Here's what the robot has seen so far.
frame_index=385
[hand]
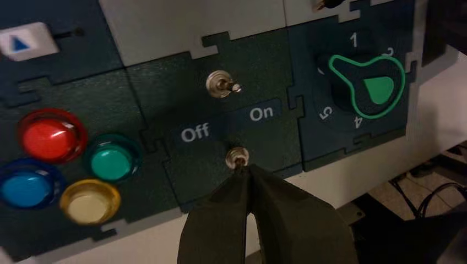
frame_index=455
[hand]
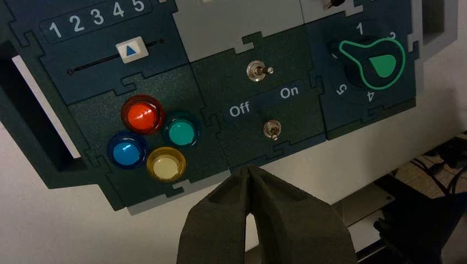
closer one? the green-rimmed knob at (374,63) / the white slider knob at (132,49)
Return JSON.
{"result": "white slider knob"}
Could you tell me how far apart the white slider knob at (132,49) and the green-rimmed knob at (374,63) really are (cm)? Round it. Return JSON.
{"result_cm": 19}
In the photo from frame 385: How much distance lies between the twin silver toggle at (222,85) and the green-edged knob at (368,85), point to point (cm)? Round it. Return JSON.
{"result_cm": 9}
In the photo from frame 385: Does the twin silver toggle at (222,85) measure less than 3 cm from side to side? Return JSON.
{"result": true}
